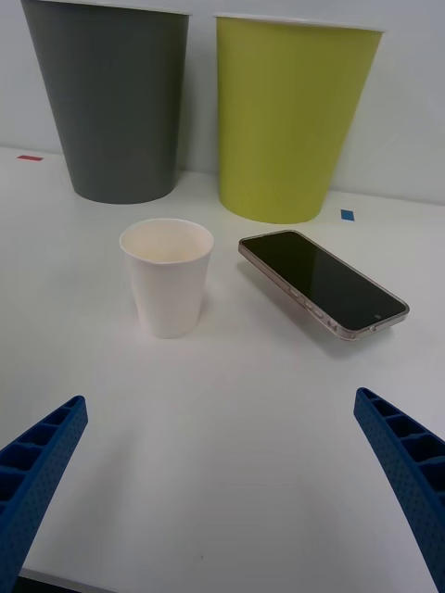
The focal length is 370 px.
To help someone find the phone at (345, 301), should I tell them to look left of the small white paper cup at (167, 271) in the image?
No.
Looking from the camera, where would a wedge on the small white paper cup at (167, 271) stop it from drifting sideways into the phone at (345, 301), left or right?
Right.
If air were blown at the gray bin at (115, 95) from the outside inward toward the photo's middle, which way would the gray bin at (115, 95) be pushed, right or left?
Right.
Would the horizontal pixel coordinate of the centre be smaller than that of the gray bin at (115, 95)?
No.
